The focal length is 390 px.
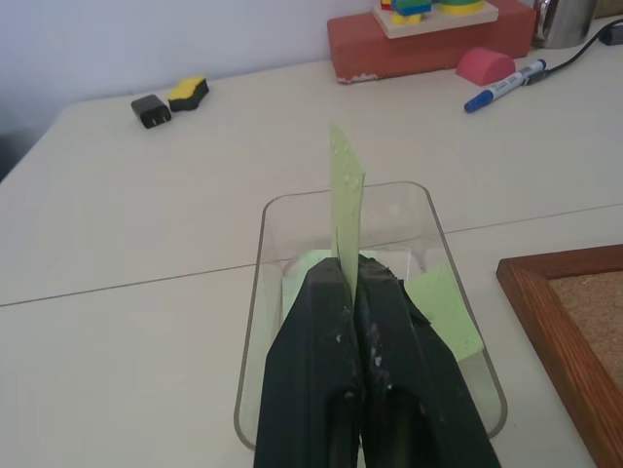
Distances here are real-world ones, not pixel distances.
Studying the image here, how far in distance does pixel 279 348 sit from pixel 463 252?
0.220m

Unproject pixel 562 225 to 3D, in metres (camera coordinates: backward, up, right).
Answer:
(-0.260, 0.007, 0.173)

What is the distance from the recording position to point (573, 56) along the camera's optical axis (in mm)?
484

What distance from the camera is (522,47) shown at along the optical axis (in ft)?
1.612

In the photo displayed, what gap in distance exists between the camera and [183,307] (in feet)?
0.866

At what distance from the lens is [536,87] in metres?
0.425

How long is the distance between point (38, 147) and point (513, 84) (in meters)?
0.613

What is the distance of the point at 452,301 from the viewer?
6.80 inches

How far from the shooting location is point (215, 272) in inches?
11.16

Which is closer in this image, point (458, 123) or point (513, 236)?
point (513, 236)

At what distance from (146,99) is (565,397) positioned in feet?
1.826

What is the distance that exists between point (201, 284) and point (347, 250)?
213mm

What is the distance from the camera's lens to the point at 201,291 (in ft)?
0.894

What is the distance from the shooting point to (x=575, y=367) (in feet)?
0.593

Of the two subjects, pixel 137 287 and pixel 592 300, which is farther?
pixel 137 287

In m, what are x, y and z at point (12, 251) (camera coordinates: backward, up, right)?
(-0.351, -0.015, -0.280)

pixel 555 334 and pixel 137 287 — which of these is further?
pixel 137 287
